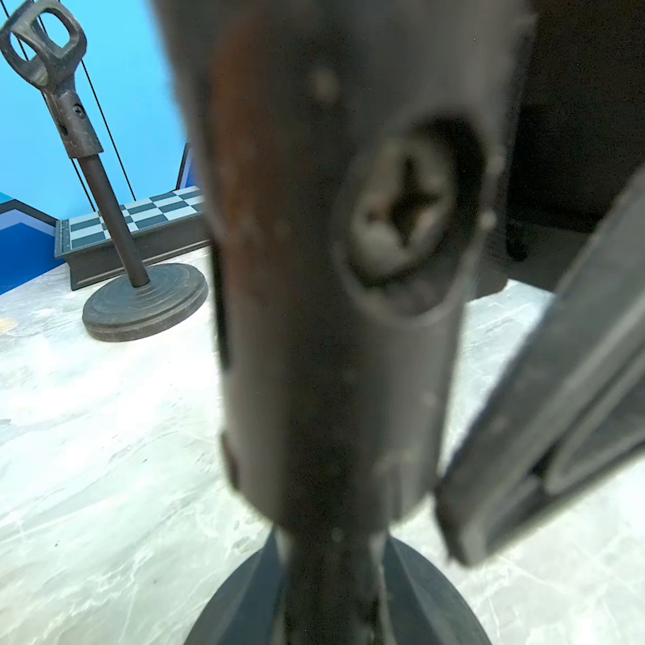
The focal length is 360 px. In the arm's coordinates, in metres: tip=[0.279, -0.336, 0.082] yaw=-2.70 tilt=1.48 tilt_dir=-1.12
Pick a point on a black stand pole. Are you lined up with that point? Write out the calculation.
Black stand pole: at (146, 301)
Going straight down, the gripper lands at: (352, 641)
Gap right in the image ≈ -0.172 m
Gap up in the image ≈ 0.231 m
Image right, in the arm's axes = (cos(yaw), sin(yaw)) = (cos(-2.70), sin(-2.70)) = (-0.904, -0.427)
Image up, in the arm's axes = (-sin(yaw), cos(yaw)) = (0.427, -0.904)
Move = gap right × image right + gap up × image up = -0.172 × (-0.904, -0.427) + 0.231 × (0.427, -0.904) = (0.254, -0.135) m
Goal = tip + move = (0.279, -0.336) + (0.254, -0.135) = (0.533, -0.471) m
Length of the move = √(0.254² + (-0.135)²) = 0.288 m
Lined up (within 0.02 m)? 0.288 ≥ 0.02, so no
